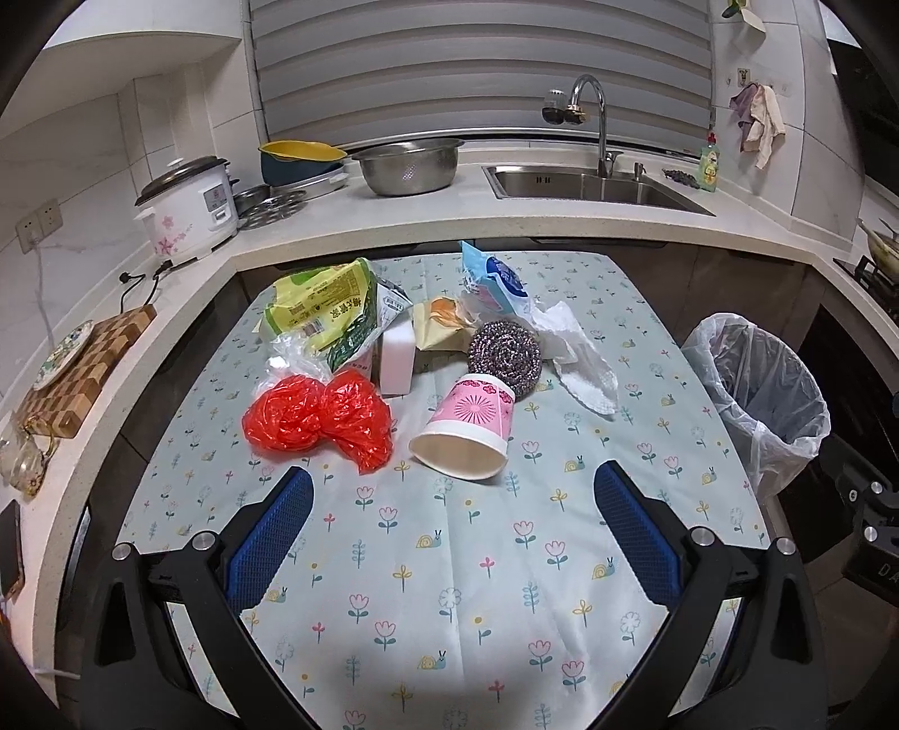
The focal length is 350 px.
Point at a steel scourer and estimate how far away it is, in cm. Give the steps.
Position in the image: (504, 351)
Endpoints: (473, 336), (540, 375)
Span in the image = sqrt((540 - 473)^2 + (375 - 336)^2) = 78 px
Physical span: about 7.7 cm
Depth = focal length * physical span / span in the image = 350 * 7.7 / 78 = 34.6 cm
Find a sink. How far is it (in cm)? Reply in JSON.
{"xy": [590, 186], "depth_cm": 93.0}
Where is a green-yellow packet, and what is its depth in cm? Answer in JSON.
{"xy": [323, 315], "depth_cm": 43.2}
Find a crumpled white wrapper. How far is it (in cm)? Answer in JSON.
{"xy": [582, 360], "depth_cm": 34.6}
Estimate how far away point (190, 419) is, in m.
0.360
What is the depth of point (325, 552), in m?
0.236
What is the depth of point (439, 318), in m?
0.380
